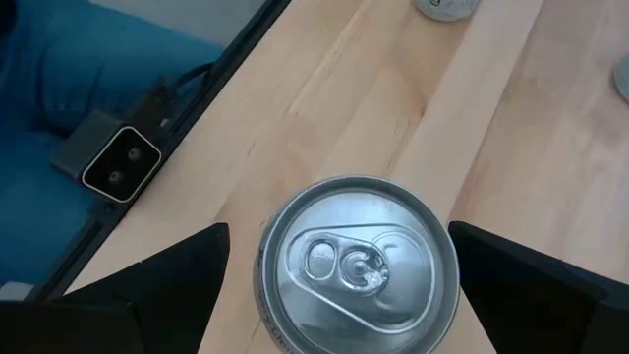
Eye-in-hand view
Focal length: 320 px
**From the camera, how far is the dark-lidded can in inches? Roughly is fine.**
about 3 in

